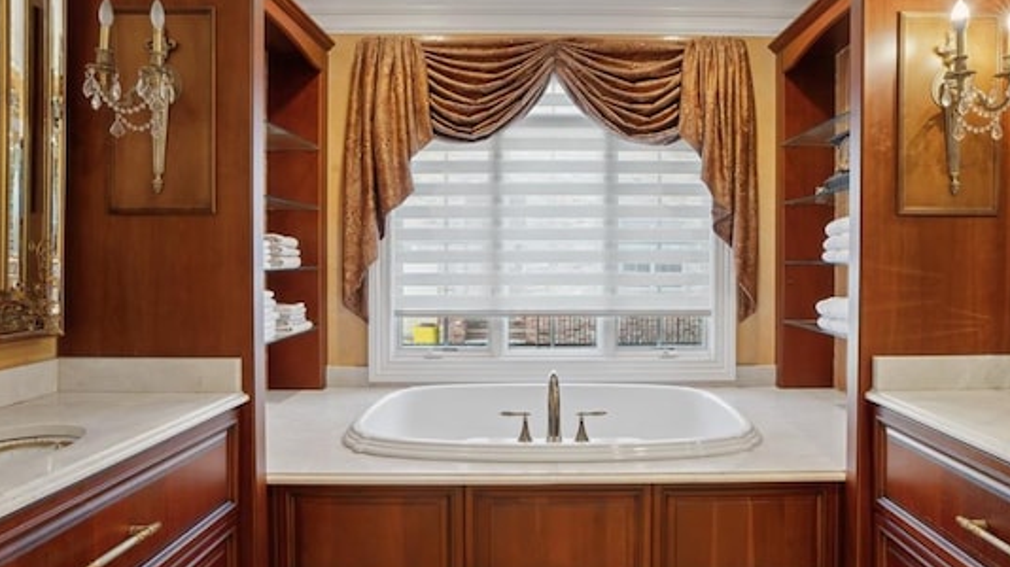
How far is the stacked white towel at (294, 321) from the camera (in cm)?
305.0
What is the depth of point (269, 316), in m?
2.86
